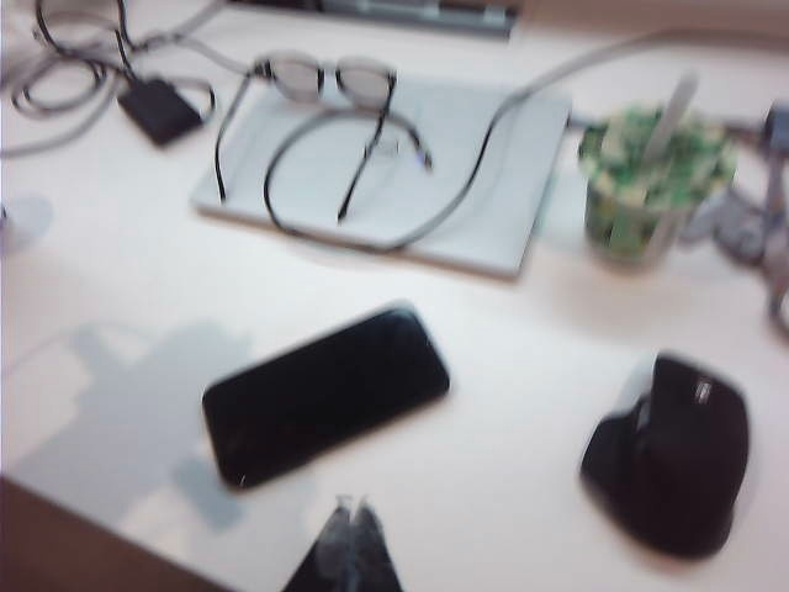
Is the phone at (323, 394) positioned less than 50 cm from the arm's fingertips? yes
